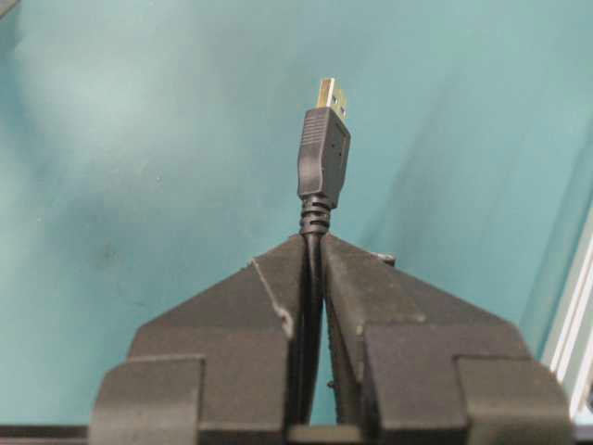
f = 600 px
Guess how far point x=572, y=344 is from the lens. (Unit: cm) Approximately 21 cm.
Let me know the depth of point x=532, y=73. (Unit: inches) Approximately 10 in.
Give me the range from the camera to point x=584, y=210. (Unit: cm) Approximately 24 cm.
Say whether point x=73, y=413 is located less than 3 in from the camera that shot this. No.
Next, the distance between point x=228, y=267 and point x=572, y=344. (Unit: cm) Approximately 12 cm.
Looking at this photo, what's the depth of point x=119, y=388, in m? Approximately 0.07 m.
